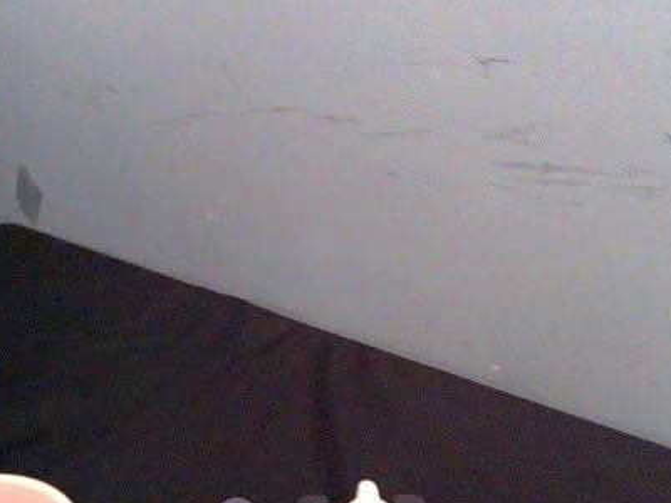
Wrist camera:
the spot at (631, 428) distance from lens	0.409 metres.
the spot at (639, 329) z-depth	0.387 metres.
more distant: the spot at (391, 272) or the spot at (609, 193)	The spot at (391, 272).
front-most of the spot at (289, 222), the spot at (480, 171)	The spot at (480, 171).
